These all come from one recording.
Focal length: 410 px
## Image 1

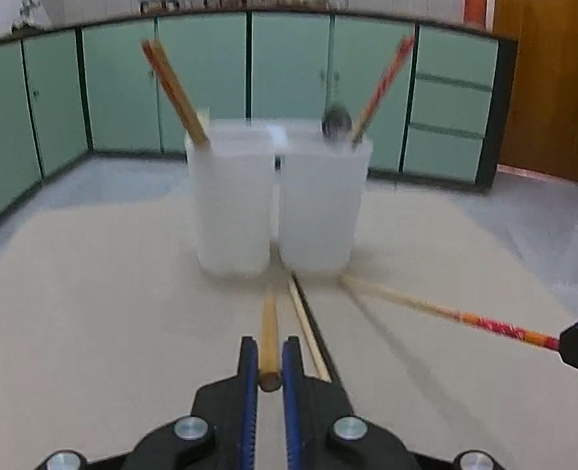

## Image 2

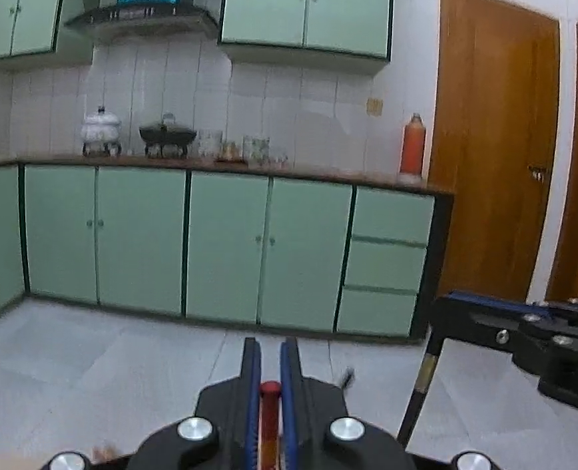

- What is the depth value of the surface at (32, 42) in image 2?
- 1.70 m
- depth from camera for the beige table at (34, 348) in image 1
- 0.26 m
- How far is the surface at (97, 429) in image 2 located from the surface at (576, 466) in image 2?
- 1.68 m
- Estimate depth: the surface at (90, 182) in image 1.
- 1.79 m
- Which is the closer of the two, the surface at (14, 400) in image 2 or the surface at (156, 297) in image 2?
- the surface at (14, 400) in image 2
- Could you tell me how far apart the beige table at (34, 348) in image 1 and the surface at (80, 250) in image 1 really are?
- 0.14 m
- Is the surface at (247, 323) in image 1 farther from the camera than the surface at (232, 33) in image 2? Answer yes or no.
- no
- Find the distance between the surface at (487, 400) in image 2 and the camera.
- 1.47 m
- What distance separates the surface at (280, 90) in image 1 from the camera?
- 1.77 m
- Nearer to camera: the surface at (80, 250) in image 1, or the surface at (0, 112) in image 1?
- the surface at (80, 250) in image 1
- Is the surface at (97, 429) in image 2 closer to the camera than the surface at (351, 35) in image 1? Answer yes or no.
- yes
